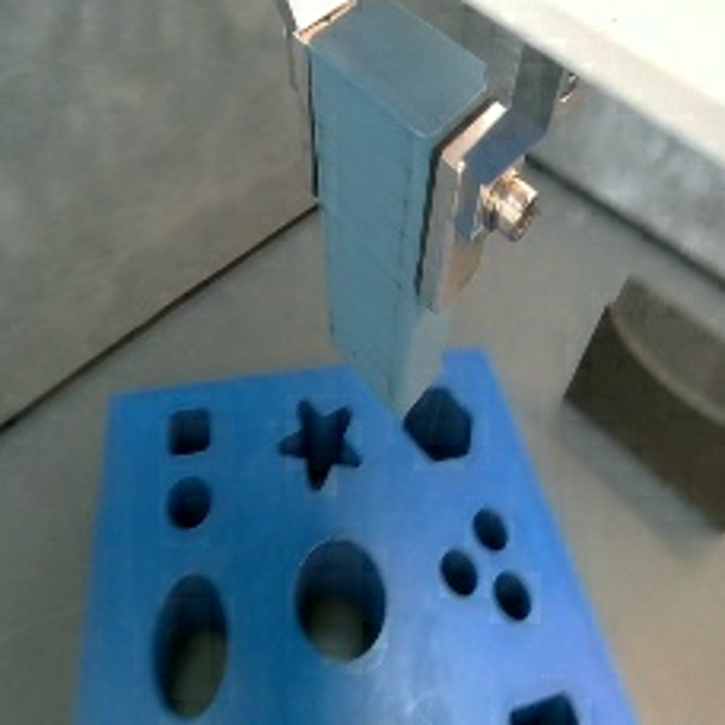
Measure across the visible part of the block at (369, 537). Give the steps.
Physical size: about 22.9 cm
Edges: (96, 537), (558, 537)
Size in the image = 558 - 96 = 462 px
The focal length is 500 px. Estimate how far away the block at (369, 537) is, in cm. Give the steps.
Depth = focal length * physical size / size in the image = 500 * 22.9 / 462 = 24.8 cm
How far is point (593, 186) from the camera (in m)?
0.537
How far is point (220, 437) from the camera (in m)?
0.270
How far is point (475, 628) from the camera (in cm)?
22.8
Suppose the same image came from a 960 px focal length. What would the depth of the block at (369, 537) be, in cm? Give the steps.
Depth = focal length * physical size / size in the image = 960 * 22.9 / 462 = 47.6 cm
